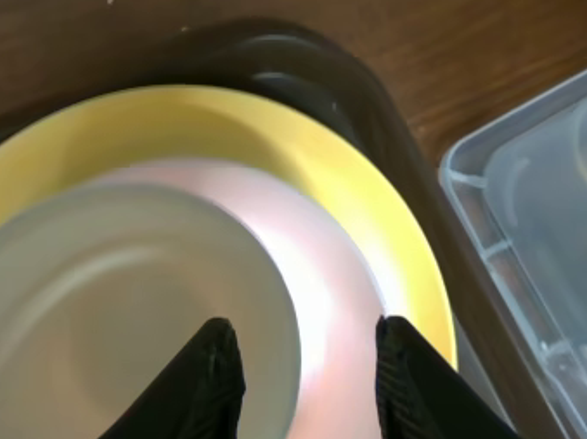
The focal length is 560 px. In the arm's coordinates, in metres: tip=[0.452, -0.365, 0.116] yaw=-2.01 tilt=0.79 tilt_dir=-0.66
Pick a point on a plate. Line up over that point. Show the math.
Plate: at (135, 127)
Going straight down, the gripper lands at: (227, 335)
Error right in the image ≈ -0.038 m
Error up in the image ≈ 0.072 m
Image right, in the arm's axes = (cos(yaw), sin(yaw)) = (cos(-2.01), sin(-2.01)) = (-0.425, -0.905)
Image up, in the arm's axes = (-sin(yaw), cos(yaw)) = (0.905, -0.425)
Move = error right * image right + error up * image up = -0.038 * (-0.425, -0.905) + 0.072 * (0.905, -0.425) = (0.081, 0.004) m
Goal = tip + move = (0.452, -0.365) + (0.081, 0.004) = (0.533, -0.361) m
Length of the move = sqrt(0.081^2 + 0.004^2) = 0.081 m
Lined up before moving (within 0.02 m)? 0.081 >= 0.02, so no
